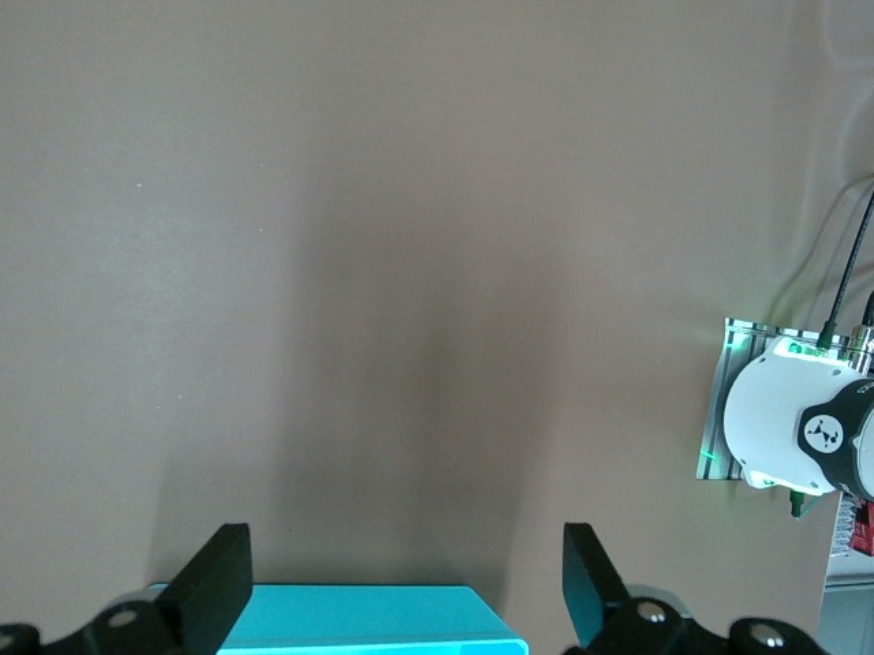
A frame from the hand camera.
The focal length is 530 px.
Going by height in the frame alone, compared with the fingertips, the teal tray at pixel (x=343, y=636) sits lower.
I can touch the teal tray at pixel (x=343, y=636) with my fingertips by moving 6.7 centimeters to the left, 19.8 centimeters down and 23.2 centimeters forward.
